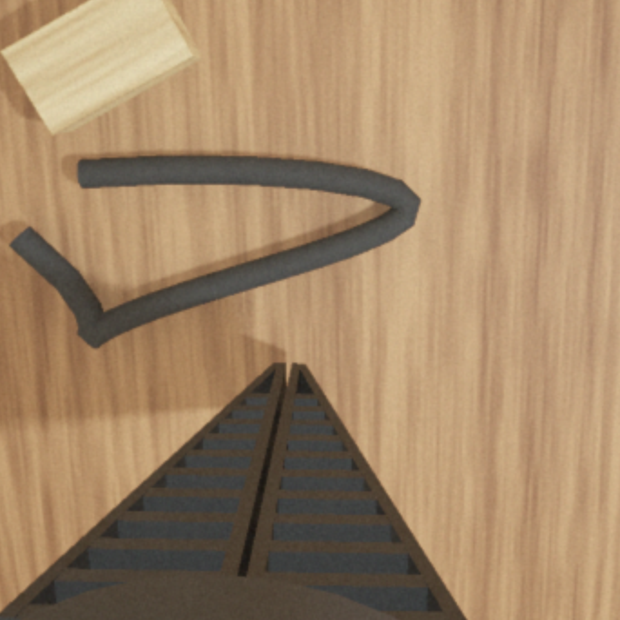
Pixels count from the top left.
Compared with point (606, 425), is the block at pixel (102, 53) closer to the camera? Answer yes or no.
Yes.

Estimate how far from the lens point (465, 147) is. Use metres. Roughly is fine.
0.15 m.

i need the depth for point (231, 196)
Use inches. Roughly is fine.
6 in.

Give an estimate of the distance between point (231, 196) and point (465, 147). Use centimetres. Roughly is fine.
5 cm.

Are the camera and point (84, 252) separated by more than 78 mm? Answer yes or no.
Yes.

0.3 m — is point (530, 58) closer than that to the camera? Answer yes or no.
Yes.

